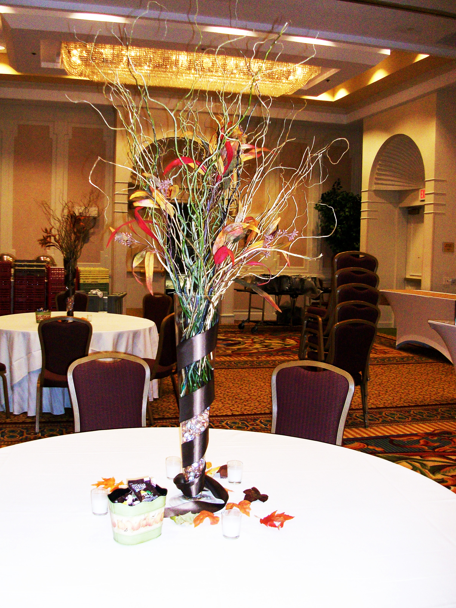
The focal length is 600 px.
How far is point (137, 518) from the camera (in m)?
1.514
